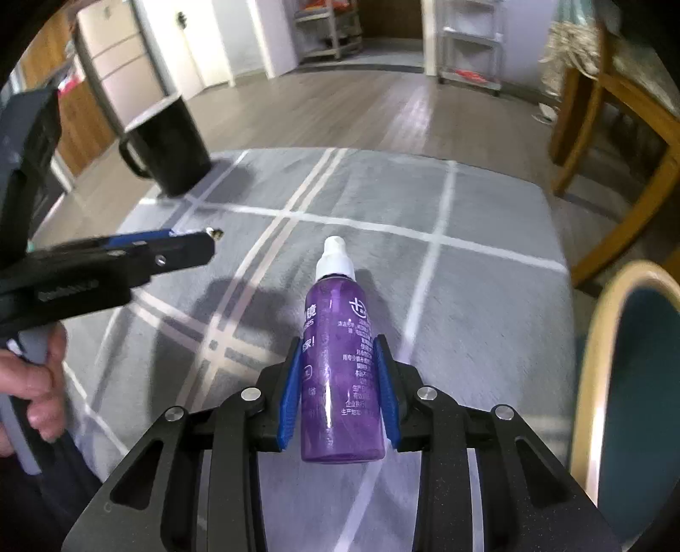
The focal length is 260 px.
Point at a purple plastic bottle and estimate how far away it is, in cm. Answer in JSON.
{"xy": [341, 409], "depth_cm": 8.6}
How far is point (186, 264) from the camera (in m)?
0.122
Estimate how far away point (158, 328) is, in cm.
17.3
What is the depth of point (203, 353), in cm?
15.9
